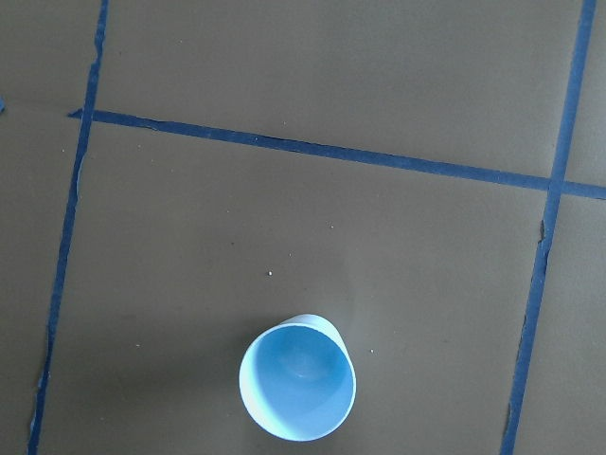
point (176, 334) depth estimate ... 14.7 in
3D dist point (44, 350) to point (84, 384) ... 1.9 in
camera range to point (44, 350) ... 15.2 in
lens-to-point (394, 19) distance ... 13.9 in
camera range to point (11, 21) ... 15.4 in
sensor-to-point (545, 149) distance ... 13.4 in
